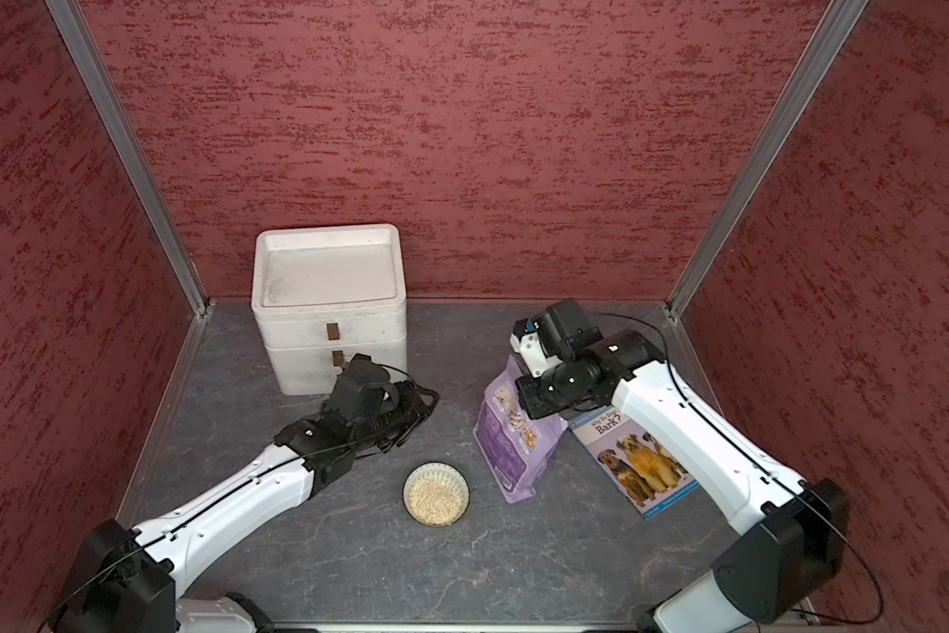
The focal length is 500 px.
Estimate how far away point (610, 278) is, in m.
1.211
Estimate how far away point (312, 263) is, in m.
0.961
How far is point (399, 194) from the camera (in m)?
1.033
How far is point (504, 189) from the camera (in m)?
1.022
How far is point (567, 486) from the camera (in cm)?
93.4
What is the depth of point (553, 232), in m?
1.114
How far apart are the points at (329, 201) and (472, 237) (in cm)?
32.2
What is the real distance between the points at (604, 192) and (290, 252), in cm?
65.2
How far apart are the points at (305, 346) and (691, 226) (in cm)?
87.2
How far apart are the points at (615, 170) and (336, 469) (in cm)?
80.4
